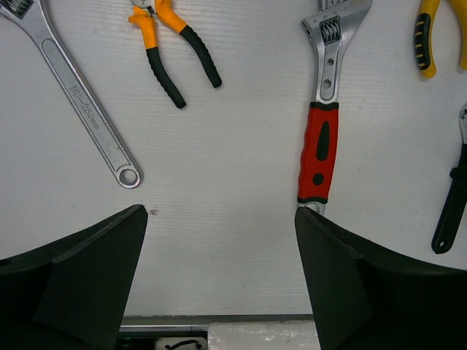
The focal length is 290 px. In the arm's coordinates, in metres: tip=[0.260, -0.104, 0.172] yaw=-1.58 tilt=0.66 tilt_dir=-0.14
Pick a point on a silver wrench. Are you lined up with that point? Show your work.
Silver wrench: at (88, 109)
Going straight down, the gripper lands at: (211, 161)
Error right in the picture ≈ -0.118 m
Error up in the picture ≈ 0.053 m
Picture right, in the arm's axes = (cos(yaw), sin(yaw)) = (cos(-1.58), sin(-1.58)) = (-0.009, -1.000)
Picture up, in the arm's axes = (-sin(yaw), cos(yaw)) = (1.000, -0.009)
Move = error right * picture right + error up * picture up = -0.118 * (-0.009, -1.000) + 0.053 * (1.000, -0.009) = (0.054, 0.118) m
New position = tip + move = (0.260, -0.104) + (0.054, 0.118) = (0.314, 0.014) m
Distance to move = sqrt(0.054^2 + 0.118^2) = 0.130 m
Lined up (within 0.02 m)? 0.130 >= 0.02, so no
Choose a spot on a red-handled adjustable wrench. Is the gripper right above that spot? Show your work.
Red-handled adjustable wrench: at (319, 141)
Going straight down, the gripper lands at: (211, 161)
Error right in the picture ≈ 0.110 m
Error up in the picture ≈ 0.022 m
Picture right, in the arm's axes = (cos(yaw), sin(yaw)) = (cos(-1.58), sin(-1.58)) = (-0.009, -1.000)
Picture up, in the arm's axes = (-sin(yaw), cos(yaw)) = (1.000, -0.009)
Move = error right * picture right + error up * picture up = 0.110 * (-0.009, -1.000) + 0.022 * (1.000, -0.009) = (0.021, -0.110) m
New position = tip + move = (0.260, -0.104) + (0.021, -0.110) = (0.281, -0.214) m
Distance to move = sqrt(0.021^2 + (-0.110)^2) = 0.112 m
Lined up (within 0.02 m)? 0.112 >= 0.02, so no
